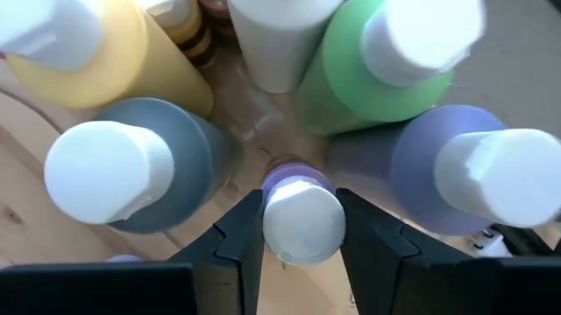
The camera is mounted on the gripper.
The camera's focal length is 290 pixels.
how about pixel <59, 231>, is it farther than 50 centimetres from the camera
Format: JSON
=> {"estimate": false}
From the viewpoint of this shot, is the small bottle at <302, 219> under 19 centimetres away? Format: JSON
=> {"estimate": true}
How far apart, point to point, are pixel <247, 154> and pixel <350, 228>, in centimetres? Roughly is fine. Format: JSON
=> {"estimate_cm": 16}
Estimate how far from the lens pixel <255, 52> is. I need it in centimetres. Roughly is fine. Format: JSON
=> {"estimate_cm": 14}
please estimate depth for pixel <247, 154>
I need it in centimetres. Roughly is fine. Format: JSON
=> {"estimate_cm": 24}
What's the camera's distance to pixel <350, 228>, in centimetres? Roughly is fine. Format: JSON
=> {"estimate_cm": 9}
